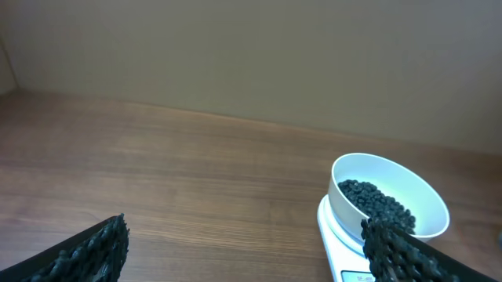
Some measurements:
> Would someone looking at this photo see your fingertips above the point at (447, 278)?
yes
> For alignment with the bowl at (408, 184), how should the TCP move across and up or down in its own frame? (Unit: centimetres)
right: 26.1 cm, down: 17.8 cm
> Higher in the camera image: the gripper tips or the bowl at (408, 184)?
the bowl at (408, 184)
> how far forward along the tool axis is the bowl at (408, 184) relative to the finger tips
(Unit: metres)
0.277 m
